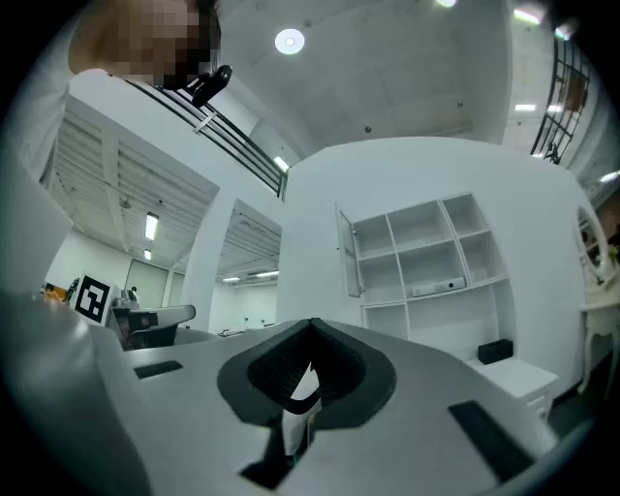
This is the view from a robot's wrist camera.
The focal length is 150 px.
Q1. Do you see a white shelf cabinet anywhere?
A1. Yes

